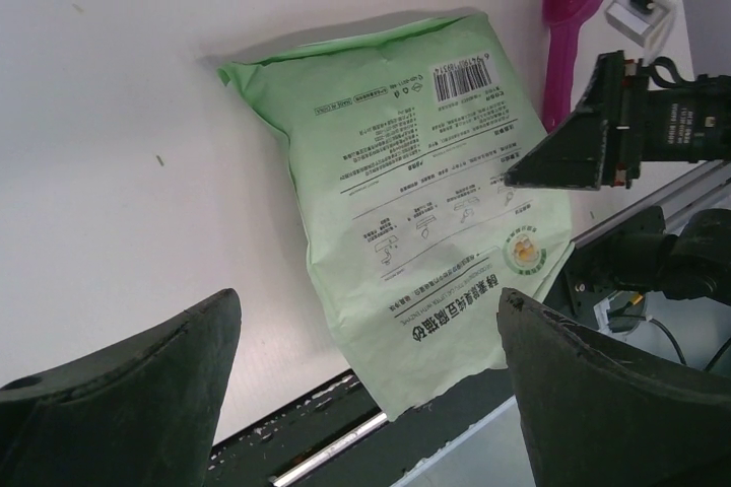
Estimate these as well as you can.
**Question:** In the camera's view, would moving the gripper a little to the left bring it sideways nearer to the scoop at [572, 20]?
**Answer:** No.

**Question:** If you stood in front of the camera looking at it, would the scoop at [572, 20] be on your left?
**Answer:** Yes.

